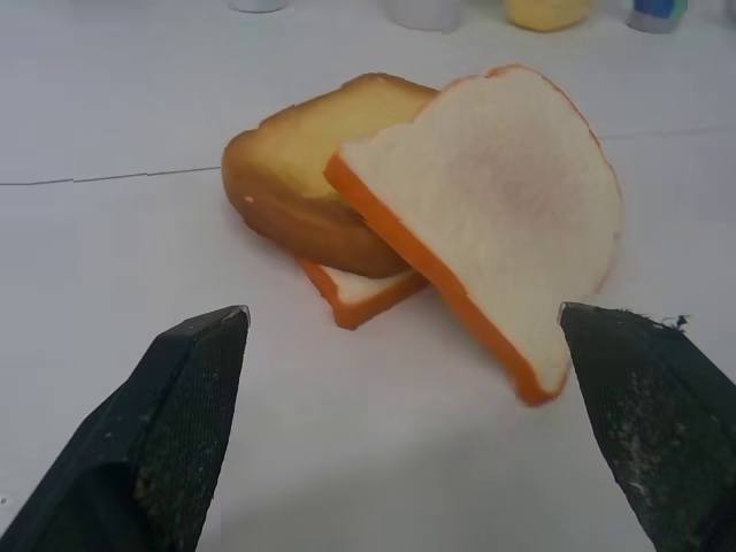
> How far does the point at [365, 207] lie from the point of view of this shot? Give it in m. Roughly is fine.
roughly 0.15m
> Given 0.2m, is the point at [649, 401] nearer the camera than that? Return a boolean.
true
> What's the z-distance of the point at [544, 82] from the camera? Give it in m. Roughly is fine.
roughly 0.21m
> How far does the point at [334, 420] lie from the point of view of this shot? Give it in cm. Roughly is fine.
roughly 14cm
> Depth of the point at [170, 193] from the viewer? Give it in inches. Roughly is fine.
roughly 8in
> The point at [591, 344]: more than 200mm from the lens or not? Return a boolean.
false
